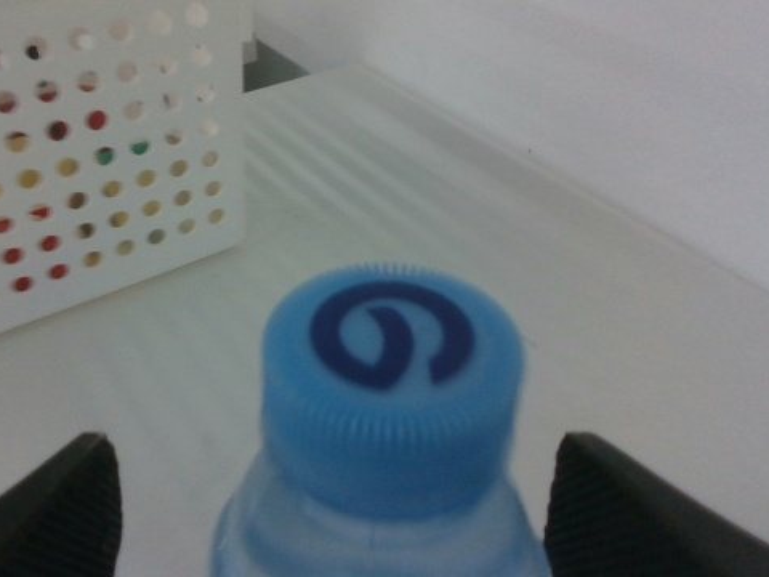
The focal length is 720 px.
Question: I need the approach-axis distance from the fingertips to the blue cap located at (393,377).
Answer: Roughly 6.8 in.

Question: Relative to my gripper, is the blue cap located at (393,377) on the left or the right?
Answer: Right.

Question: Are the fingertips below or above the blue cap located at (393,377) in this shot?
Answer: Below.

